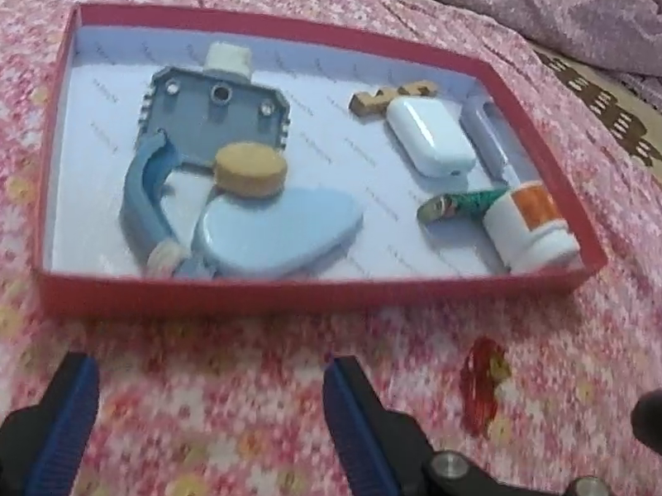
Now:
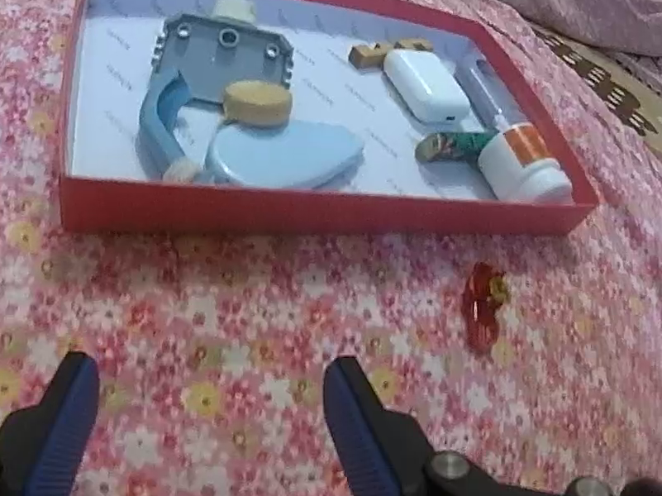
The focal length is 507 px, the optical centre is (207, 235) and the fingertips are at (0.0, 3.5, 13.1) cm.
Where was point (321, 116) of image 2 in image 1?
[319, 179]
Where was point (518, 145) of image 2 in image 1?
[526, 205]
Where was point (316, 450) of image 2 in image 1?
out of view
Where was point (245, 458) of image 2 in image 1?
out of view
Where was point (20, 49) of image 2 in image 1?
[0, 104]
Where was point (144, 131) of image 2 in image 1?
[128, 205]
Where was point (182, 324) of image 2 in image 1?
[167, 418]
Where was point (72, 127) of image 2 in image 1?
[52, 201]
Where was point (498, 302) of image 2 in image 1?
[498, 379]
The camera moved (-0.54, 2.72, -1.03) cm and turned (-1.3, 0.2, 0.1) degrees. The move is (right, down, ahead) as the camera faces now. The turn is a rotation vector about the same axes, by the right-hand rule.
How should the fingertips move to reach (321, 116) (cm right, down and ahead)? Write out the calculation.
Same point in image 1: (319, 179)
Lens distortion: small
With the camera's turn undone = (319, 179) rotated by (1.3, -0.2, -0.1) degrees = (317, 167)
Shift in y = 167 − 116 = 51 px
Pixels from centre = 167 − 235 = -68 px
Depth = (focal length × move down − pixels from centre × move ahead) / shift = (507 × 2.72 − (-68) × (-1.03)) / 51 = (1379.04 − 70.04) / 51 = 1309 / 51 = 25.7 cm
Right of the camera ≈ 6.0 cm
Down from the camera ≈ -6.3 cm
From the fingertips = (right, down, depth) − fingertips = (6.0, -6.3, 25.7) − (0.0, 3.5, 13.1) = (6.0, -9.8, 12.6) cm
Between the fingers? no
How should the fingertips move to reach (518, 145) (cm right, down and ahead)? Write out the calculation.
Same point in image 1: (526, 205)
Lens distortion: too large to triangulate
Estimated depth ≈ 22.1 cm
Right of the camera ≈ 15.9 cm
Down from the camera ≈ -4.6 cm
From the fingertips = (right, down, depth) − fingertips = (15.9, -4.6, 22.1) − (0.0, 3.5, 13.1) = (15.9, -8.1, 9.0) cm
Between the fingers? no
